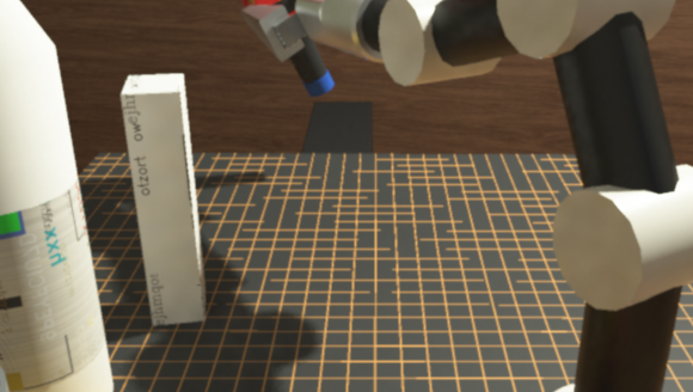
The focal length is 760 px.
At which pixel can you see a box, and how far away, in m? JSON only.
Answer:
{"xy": [165, 196], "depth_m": 0.552}

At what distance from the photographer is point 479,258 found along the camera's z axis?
0.683m

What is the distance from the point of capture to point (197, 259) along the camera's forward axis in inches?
22.68

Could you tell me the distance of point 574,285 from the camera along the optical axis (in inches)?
15.29

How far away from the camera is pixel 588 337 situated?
0.401 meters

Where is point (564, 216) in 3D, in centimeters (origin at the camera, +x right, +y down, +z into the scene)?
(11.2, 1.1, 38.5)

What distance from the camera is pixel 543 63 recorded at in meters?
2.536

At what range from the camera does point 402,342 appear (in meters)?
0.567

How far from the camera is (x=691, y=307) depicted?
60.2 centimetres

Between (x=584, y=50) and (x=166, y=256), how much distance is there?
343mm

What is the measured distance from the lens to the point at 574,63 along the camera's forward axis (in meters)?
0.372

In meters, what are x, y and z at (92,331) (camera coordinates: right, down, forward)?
(-0.159, 0.085, 0.484)
